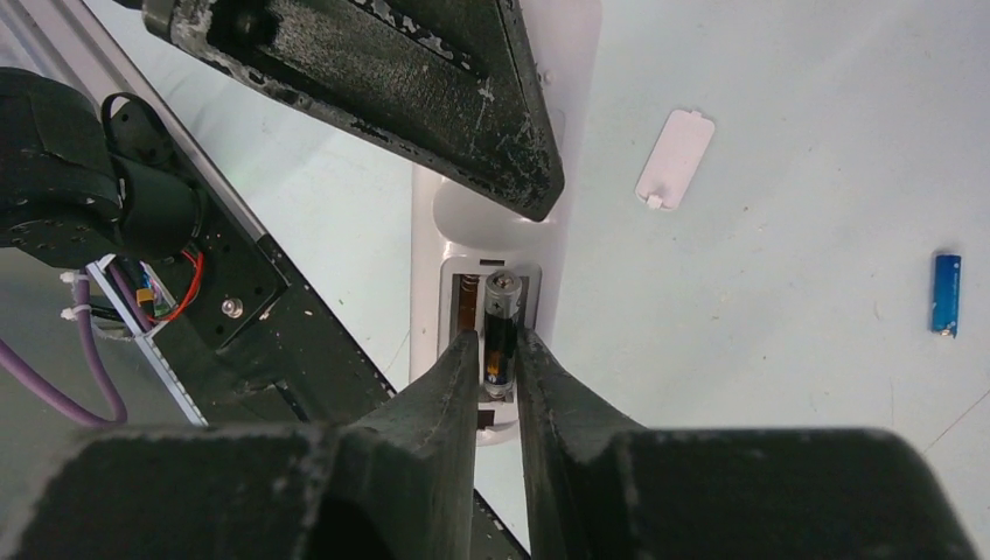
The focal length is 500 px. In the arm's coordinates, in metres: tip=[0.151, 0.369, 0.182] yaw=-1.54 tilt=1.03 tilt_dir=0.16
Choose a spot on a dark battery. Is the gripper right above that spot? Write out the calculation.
Dark battery: pixel (502, 321)
Where the gripper would land: (497, 339)
Gap right in the image ~ 0.003 m
Gap up in the image ~ 0.005 m
Image right, in the arm's axes = (cos(yaw), sin(yaw)) = (cos(-1.54), sin(-1.54)) = (0.031, -1.000)
Image up, in the arm's axes = (-sin(yaw), cos(yaw)) = (1.000, 0.031)
Move = gap right * image right + gap up * image up = 0.003 * (0.031, -1.000) + 0.005 * (1.000, 0.031) = (0.005, -0.003) m
Target = tip + move = (0.151, 0.369) + (0.005, -0.003) = (0.156, 0.366) m
Distance to move = sqrt(0.005**2 + (-0.003)**2) = 0.006 m
Lined up (within 0.02 m)? 0.006 < 0.02, so yes
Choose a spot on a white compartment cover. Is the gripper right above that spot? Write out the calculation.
White compartment cover: pixel (675, 158)
Where the gripper would land: (497, 339)
Gap right in the image ~ 0.073 m
Gap up in the image ~ 0.112 m
Image right, in the arm's axes = (cos(yaw), sin(yaw)) = (cos(-1.54), sin(-1.54)) = (0.031, -1.000)
Image up, in the arm's axes = (-sin(yaw), cos(yaw)) = (1.000, 0.031)
Move = gap right * image right + gap up * image up = 0.073 * (0.031, -1.000) + 0.112 * (1.000, 0.031) = (0.114, -0.070) m
Target = tip + move = (0.151, 0.369) + (0.114, -0.070) = (0.265, 0.299) m
Distance to move = sqrt(0.114**2 + (-0.070)**2) = 0.134 m
Lined up (within 0.02 m)? 0.134 >= 0.02, so no
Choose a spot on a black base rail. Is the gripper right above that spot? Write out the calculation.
Black base rail: pixel (269, 316)
Where the gripper would land: (497, 339)
Gap right in the image ~ -0.200 m
Gap up in the image ~ 0.020 m
Image right, in the arm's axes = (cos(yaw), sin(yaw)) = (cos(-1.54), sin(-1.54)) = (0.031, -1.000)
Image up, in the arm's axes = (-sin(yaw), cos(yaw)) = (1.000, 0.031)
Move = gap right * image right + gap up * image up = -0.200 * (0.031, -1.000) + 0.020 * (1.000, 0.031) = (0.014, 0.201) m
Target = tip + move = (0.151, 0.369) + (0.014, 0.201) = (0.165, 0.570) m
Distance to move = sqrt(0.014**2 + 0.201**2) = 0.201 m
Lined up (within 0.02 m)? 0.201 >= 0.02, so no
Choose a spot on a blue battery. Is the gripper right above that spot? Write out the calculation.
Blue battery: pixel (946, 295)
Where the gripper would land: (497, 339)
Gap right in the image ~ 0.208 m
Gap up in the image ~ 0.025 m
Image right, in the arm's axes = (cos(yaw), sin(yaw)) = (cos(-1.54), sin(-1.54)) = (0.031, -1.000)
Image up, in the arm's axes = (-sin(yaw), cos(yaw)) = (1.000, 0.031)
Move = gap right * image right + gap up * image up = 0.208 * (0.031, -1.000) + 0.025 * (1.000, 0.031) = (0.031, -0.207) m
Target = tip + move = (0.151, 0.369) + (0.031, -0.207) = (0.182, 0.162) m
Distance to move = sqrt(0.031**2 + (-0.207)**2) = 0.209 m
Lined up (within 0.02 m)? 0.209 >= 0.02, so no
